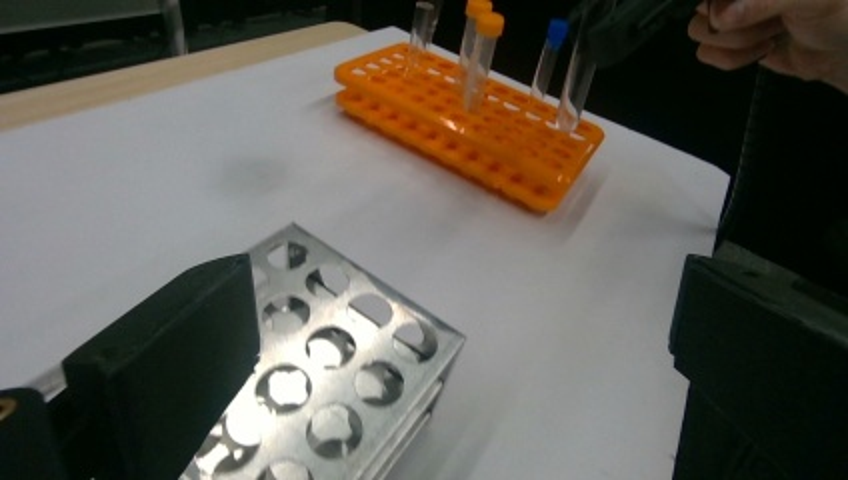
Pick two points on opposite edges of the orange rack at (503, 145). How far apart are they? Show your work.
Physical span ≈ 24.1 cm
Edge pixels: (340, 64), (577, 174)
Span in pixels = √((577 - 340)² + (174 - 64)²) = 261 px
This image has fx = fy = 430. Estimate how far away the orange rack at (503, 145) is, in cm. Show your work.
Distance from the camera = focal length · physical span / span in pixels = 430 · 24.1 / 261 = 39.7 cm
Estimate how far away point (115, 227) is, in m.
0.282
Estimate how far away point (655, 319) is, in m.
0.314
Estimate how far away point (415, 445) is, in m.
0.218
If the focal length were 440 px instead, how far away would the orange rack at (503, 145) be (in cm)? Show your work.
Distance from the camera = focal length · physical span / span in pixels = 440 · 24.1 / 261 = 40.6 cm
